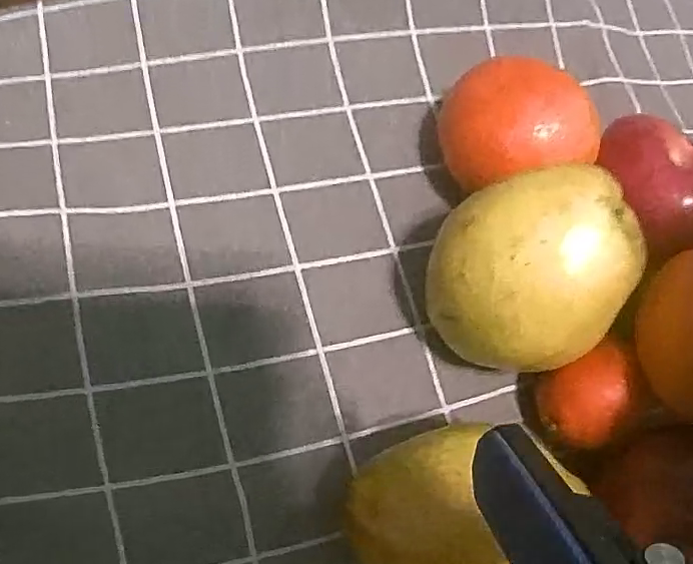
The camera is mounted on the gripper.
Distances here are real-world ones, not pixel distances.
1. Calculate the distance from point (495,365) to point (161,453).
114 millimetres.
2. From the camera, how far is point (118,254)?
204 millimetres.
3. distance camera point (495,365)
205 millimetres.
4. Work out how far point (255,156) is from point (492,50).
132 millimetres.
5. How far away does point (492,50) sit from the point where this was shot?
279 millimetres.
